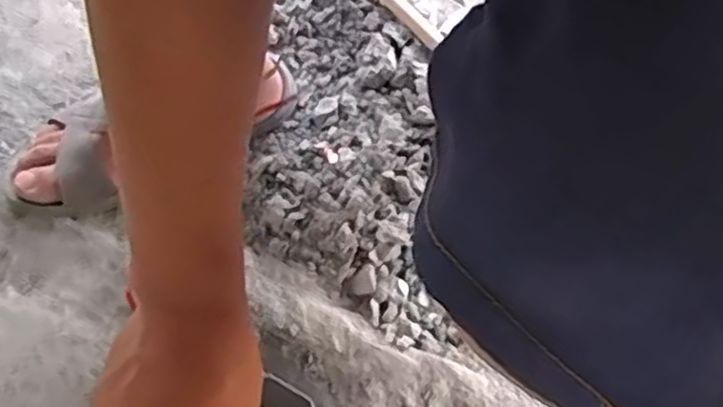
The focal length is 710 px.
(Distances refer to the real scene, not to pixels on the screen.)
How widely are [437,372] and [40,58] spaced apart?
1.607ft

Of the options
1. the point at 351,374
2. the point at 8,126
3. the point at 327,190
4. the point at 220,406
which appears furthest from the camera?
the point at 8,126

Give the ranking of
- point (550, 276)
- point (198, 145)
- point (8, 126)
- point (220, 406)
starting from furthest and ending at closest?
point (8, 126), point (220, 406), point (198, 145), point (550, 276)

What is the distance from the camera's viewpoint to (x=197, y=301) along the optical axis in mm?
335

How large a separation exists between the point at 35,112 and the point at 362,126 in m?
0.314

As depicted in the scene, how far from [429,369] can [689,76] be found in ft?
1.235

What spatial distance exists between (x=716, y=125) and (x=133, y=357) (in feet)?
0.926

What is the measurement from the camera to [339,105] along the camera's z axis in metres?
0.654

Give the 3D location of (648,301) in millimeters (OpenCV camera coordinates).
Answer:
(71, 24, 179)

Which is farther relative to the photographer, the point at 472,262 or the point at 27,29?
the point at 27,29

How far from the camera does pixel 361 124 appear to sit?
0.638m

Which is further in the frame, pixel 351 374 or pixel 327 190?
pixel 327 190

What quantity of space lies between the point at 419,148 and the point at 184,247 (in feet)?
1.097

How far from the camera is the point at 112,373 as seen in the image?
35.9 centimetres

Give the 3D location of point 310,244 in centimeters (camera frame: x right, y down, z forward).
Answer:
(-4.2, 3.3, 58.6)

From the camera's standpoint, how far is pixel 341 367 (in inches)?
21.00

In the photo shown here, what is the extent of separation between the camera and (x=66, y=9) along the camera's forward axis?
73.1 centimetres

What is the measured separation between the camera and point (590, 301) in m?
0.182

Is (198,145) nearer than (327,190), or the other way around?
(198,145)

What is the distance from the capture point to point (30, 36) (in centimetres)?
70.8

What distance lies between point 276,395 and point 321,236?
0.623 feet

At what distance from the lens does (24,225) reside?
1.931 feet

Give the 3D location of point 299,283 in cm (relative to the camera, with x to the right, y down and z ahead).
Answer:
(-5.1, 6.5, 58.2)
